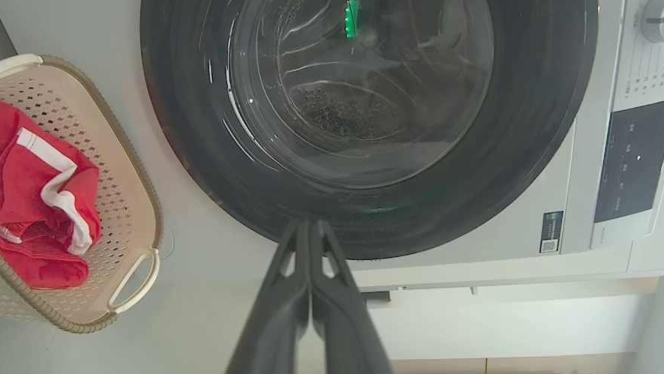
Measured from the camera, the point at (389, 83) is 0.392 m away.
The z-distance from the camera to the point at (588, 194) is 0.427 m.
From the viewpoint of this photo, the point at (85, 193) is 0.361 m away.
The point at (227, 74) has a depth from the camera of 0.359 m.
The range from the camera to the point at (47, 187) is 0.339 m.
